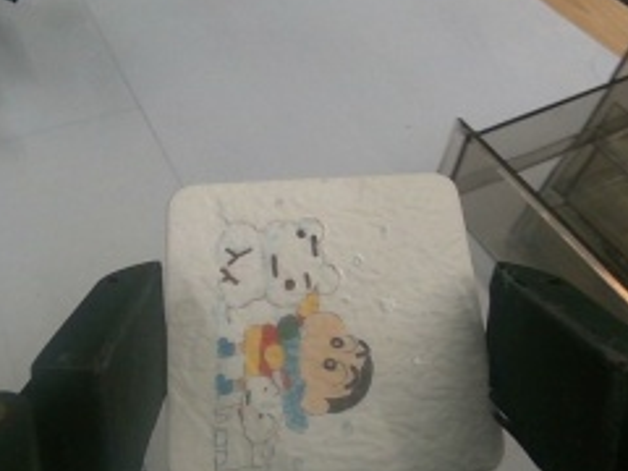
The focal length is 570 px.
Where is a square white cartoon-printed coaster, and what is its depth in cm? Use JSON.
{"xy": [328, 372], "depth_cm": 8.6}
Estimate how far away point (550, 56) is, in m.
0.358
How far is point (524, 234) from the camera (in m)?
0.154
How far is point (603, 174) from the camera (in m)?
0.211
